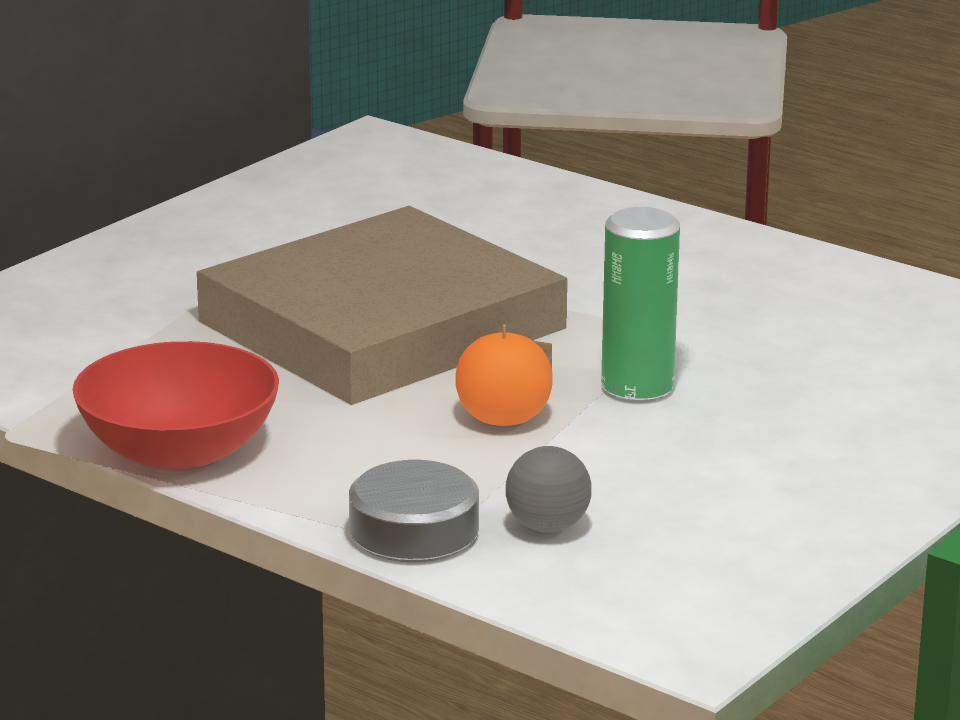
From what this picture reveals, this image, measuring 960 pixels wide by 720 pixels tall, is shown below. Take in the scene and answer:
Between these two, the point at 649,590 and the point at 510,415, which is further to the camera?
the point at 510,415

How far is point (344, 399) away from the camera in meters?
1.99

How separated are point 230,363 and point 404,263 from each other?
0.21 metres

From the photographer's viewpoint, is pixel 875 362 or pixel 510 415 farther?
pixel 875 362

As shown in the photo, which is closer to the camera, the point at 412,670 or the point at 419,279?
the point at 419,279

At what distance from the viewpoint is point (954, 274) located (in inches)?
174.40

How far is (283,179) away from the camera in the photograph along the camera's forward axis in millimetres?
2390

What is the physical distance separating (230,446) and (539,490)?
227mm

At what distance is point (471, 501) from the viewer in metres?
1.79

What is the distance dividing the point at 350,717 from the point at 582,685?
5.197 ft

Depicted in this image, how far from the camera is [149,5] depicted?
238.0 centimetres

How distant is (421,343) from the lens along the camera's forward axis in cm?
201.4

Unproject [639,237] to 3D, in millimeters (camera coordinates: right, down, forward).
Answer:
(112, -86, 1936)

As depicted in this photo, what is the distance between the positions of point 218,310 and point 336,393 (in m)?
0.15

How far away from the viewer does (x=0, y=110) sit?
227.0 centimetres

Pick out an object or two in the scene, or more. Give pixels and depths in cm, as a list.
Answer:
- bowl (176, 401): 196.3 cm

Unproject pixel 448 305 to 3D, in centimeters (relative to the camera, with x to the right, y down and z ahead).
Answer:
(-2.3, -4.0, 204.3)

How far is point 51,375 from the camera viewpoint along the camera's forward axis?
2.03 meters
